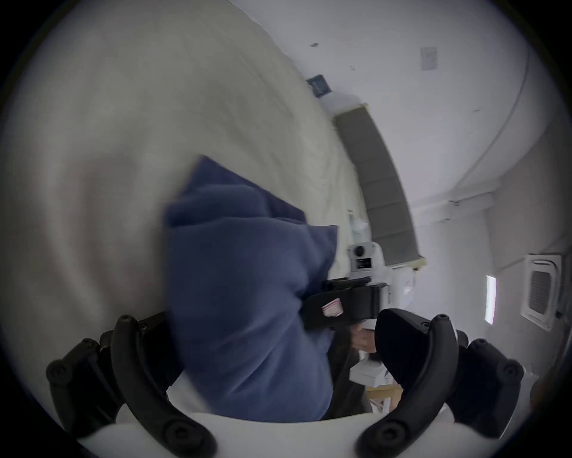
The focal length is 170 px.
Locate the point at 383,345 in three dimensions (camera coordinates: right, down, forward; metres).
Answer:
(0.051, 0.060, 0.065)

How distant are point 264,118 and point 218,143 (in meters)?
0.117

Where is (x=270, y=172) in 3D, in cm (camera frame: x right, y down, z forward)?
(-1.8, -6.6, 18.7)

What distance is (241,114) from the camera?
151 millimetres

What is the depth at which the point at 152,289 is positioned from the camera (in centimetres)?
6.0

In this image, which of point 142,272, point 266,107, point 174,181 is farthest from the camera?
point 266,107

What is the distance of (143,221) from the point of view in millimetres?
62

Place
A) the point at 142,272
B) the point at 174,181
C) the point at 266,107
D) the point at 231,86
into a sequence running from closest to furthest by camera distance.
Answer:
the point at 142,272, the point at 174,181, the point at 231,86, the point at 266,107

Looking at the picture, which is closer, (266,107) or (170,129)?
(170,129)

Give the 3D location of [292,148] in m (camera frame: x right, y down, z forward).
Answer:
(0.010, -0.137, 0.264)

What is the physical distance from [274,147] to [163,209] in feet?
0.564

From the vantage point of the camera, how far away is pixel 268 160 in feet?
0.618

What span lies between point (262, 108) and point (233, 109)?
79 millimetres

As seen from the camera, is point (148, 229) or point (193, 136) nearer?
point (148, 229)

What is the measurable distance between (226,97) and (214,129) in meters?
0.054

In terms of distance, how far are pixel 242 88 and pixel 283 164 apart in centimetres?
11.8

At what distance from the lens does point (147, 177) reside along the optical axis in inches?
2.57

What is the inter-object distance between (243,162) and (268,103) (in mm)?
158

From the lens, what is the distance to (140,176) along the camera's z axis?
0.062 m

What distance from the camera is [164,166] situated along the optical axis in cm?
7.5

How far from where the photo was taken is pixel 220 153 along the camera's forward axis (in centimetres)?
11.7

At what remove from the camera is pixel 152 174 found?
2.69 inches

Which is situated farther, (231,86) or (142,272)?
(231,86)
